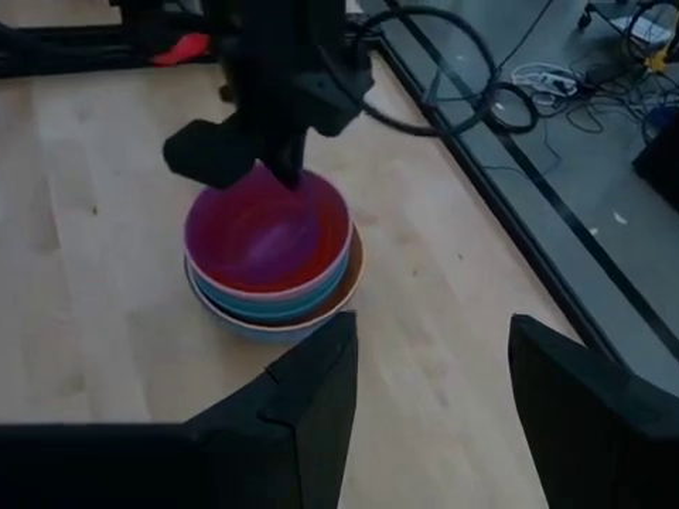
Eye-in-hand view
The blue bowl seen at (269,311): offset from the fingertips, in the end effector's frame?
left 11.0 cm, down 13.2 cm, forward 26.6 cm

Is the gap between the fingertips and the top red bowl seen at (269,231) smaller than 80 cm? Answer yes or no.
yes

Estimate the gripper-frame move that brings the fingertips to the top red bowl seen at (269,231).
left 12.4 cm, down 8.3 cm, forward 34.9 cm

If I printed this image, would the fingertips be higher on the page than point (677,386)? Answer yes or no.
yes

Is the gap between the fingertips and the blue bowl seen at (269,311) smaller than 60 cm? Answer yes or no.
yes

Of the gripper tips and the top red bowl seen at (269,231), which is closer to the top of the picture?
the top red bowl seen at (269,231)

